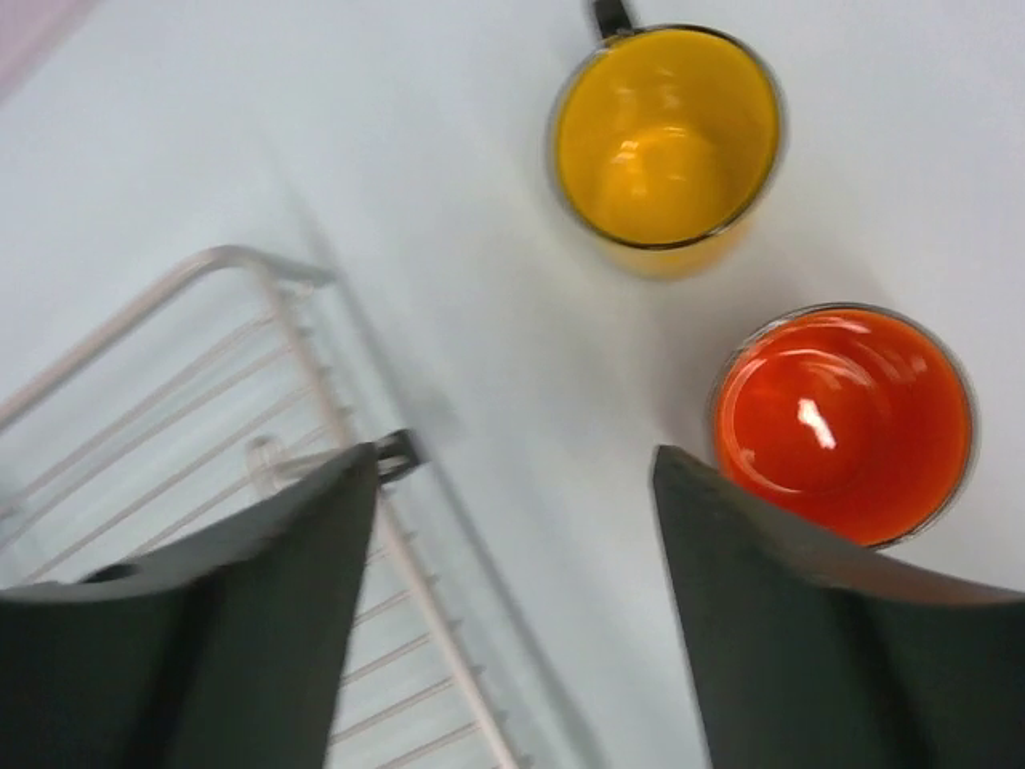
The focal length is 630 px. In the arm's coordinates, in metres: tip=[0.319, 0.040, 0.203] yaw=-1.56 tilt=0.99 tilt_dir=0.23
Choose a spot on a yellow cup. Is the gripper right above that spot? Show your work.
Yellow cup: at (665, 143)
Where the gripper would land: (633, 444)
Error right in the picture: about 0.021 m
Error up in the picture: about 0.152 m
Picture right, in the arm's axes = (cos(yaw), sin(yaw)) = (cos(-1.56), sin(-1.56)) = (0.011, -1.000)
Picture up, in the arm's axes = (-sin(yaw), cos(yaw)) = (1.000, 0.011)
Move = error right * picture right + error up * picture up = 0.021 * (0.011, -1.000) + 0.152 * (1.000, 0.011) = (0.152, -0.019) m
Goal = tip + move = (0.319, 0.040) + (0.152, -0.019) = (0.471, 0.021) m
Distance to move = sqrt(0.152^2 + (-0.019)^2) = 0.153 m
Lined up (within 0.02 m)? 0.153 >= 0.02, so no
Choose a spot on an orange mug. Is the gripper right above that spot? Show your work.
Orange mug: at (841, 420)
Where the gripper would land: (633, 444)
Error right in the picture: about 0.097 m
Error up in the picture: about 0.011 m
Picture right, in the arm's axes = (cos(yaw), sin(yaw)) = (cos(-1.56), sin(-1.56)) = (0.011, -1.000)
Picture up, in the arm's axes = (-sin(yaw), cos(yaw)) = (1.000, 0.011)
Move = error right * picture right + error up * picture up = 0.097 * (0.011, -1.000) + 0.011 * (1.000, 0.011) = (0.012, -0.097) m
Goal = tip + move = (0.319, 0.040) + (0.012, -0.097) = (0.331, -0.057) m
Distance to move = sqrt(0.012^2 + (-0.097)^2) = 0.098 m
Lined up (within 0.02 m)? 0.098 >= 0.02, so no
